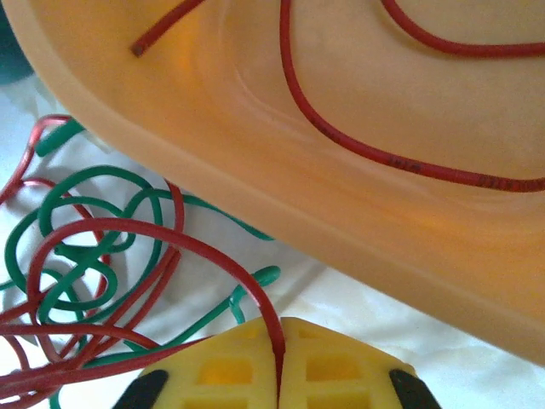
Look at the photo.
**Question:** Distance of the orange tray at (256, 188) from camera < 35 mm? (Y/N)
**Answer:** N

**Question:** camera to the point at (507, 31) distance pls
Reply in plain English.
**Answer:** Relative to the camera, the point at (507, 31) sits at a depth of 97 mm.

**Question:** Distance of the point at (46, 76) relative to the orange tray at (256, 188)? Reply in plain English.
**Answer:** The distance from the orange tray at (256, 188) to the point at (46, 76) is 44 mm.

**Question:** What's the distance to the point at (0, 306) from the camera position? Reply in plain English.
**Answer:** The estimated depth of the point at (0, 306) from the camera is 148 mm.

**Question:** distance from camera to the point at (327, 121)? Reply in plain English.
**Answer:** The estimated depth of the point at (327, 121) from the camera is 110 mm.

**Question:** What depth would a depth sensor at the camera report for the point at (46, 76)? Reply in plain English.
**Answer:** From where the picture was taken, the point at (46, 76) is about 60 mm away.

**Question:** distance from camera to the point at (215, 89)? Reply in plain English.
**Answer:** The point at (215, 89) lies at roughly 116 mm from the camera.

